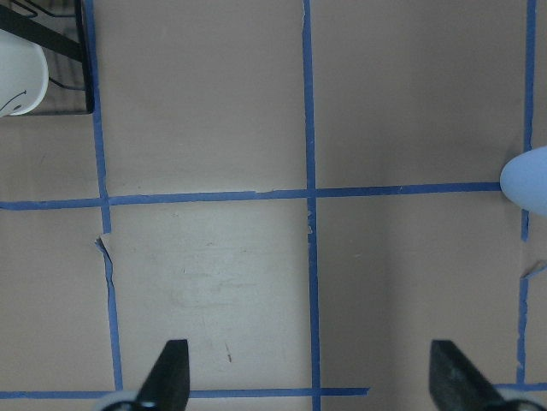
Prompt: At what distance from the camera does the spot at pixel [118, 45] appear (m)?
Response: around 0.439 m

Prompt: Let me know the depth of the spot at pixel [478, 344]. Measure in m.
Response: around 0.463 m

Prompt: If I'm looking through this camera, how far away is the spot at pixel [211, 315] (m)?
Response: around 0.470 m

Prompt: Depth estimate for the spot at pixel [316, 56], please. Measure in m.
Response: around 0.434 m

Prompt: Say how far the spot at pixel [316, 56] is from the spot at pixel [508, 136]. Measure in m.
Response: around 0.229 m

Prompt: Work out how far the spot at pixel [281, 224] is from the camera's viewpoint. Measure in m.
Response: around 0.455 m

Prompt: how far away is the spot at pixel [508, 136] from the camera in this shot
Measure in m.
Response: around 0.437 m

